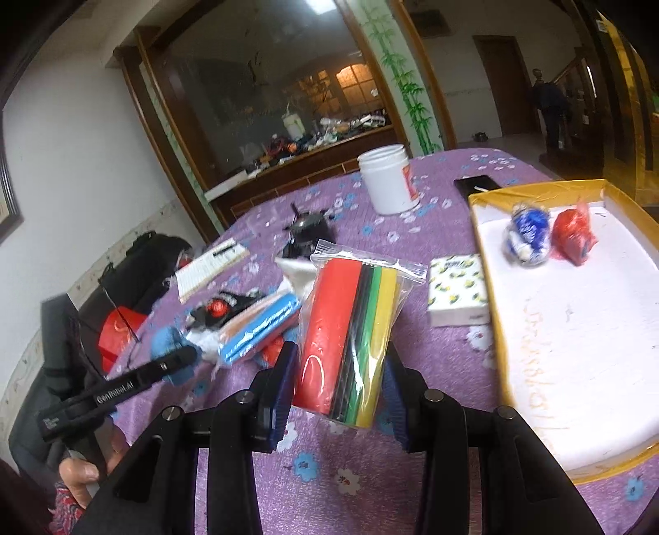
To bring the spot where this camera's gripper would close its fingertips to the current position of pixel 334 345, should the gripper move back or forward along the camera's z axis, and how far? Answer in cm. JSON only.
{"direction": "back", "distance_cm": 1.9}

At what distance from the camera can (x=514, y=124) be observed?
3.05 metres

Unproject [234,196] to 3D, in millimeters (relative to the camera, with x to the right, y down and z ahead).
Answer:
(-629, -541, 1415)

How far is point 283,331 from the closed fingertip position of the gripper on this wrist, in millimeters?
84

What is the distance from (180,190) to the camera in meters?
1.46

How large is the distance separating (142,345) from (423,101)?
1.52m

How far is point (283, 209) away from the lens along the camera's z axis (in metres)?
0.68

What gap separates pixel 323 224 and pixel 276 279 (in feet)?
0.35

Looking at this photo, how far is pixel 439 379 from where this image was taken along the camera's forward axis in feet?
0.54

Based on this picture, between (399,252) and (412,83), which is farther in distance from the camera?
(412,83)

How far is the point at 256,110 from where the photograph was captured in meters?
1.21

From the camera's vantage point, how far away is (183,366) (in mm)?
184

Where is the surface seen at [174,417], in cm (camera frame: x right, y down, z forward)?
(-5.2, 4.3, 6.1)

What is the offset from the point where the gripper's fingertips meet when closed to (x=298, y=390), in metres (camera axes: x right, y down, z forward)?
(-0.017, 0.010, -0.027)

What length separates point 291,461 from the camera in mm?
149

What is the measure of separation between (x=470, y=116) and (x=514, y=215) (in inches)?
182.08

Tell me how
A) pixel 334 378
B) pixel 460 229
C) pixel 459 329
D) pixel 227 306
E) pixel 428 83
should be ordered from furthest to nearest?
pixel 428 83 > pixel 460 229 > pixel 227 306 > pixel 459 329 > pixel 334 378

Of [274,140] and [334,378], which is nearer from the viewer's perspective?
[334,378]

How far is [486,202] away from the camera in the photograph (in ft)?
0.90

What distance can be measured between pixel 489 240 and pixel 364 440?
9.75 inches

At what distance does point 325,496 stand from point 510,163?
638 mm

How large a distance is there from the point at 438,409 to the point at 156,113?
214.9cm

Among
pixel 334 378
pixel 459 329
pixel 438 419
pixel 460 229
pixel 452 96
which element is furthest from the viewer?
pixel 452 96

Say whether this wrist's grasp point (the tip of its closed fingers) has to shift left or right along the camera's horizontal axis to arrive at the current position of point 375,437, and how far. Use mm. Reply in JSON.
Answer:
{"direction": "right", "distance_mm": 25}

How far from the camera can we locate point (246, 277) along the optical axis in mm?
427

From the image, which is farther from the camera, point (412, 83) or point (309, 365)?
point (412, 83)

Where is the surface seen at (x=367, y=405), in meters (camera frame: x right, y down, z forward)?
(0.013, 0.053, 0.100)
